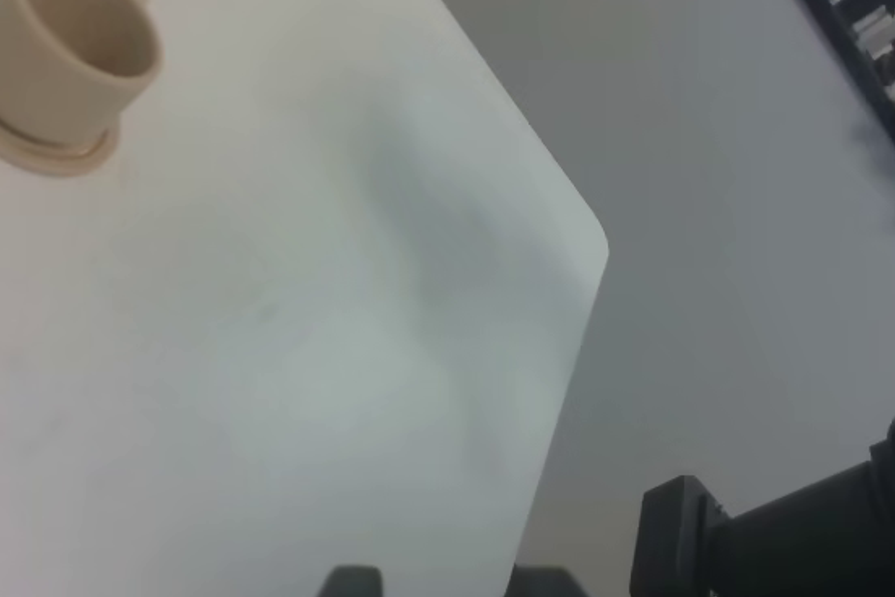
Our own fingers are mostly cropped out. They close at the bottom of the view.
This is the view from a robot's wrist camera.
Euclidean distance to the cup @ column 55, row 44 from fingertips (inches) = 9.6
